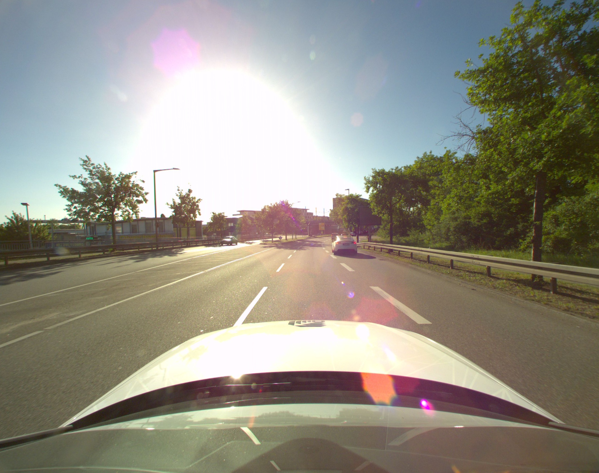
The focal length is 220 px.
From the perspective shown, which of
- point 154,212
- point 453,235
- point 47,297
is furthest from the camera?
point 154,212

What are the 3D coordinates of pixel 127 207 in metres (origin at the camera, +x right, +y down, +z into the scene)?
(-16.48, -2.53, 20.93)

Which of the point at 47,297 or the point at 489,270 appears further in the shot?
the point at 489,270

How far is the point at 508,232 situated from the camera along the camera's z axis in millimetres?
13957

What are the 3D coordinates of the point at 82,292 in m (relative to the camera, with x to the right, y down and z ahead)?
(-6.36, 1.62, 6.45)

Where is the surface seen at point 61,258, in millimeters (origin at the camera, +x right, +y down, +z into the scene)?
(-17066, 1601, 15774)

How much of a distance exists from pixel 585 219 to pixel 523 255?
2.90 m

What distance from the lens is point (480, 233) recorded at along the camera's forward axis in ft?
51.9

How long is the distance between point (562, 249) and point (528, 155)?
31.8ft

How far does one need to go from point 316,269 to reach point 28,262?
644 inches

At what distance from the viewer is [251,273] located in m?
9.42

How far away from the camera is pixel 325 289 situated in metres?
6.54

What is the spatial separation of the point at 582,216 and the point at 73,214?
1180 inches

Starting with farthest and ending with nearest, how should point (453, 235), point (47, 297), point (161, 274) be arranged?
1. point (453, 235)
2. point (161, 274)
3. point (47, 297)

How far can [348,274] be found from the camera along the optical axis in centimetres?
910

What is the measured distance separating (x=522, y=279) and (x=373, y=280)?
13.3 feet

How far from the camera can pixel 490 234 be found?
14984mm

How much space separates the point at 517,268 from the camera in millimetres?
5725

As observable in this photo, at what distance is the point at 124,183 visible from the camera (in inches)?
733

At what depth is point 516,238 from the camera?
13.7 m

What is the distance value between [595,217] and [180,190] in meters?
35.5

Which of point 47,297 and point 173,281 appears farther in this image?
point 173,281

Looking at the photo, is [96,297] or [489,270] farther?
[489,270]
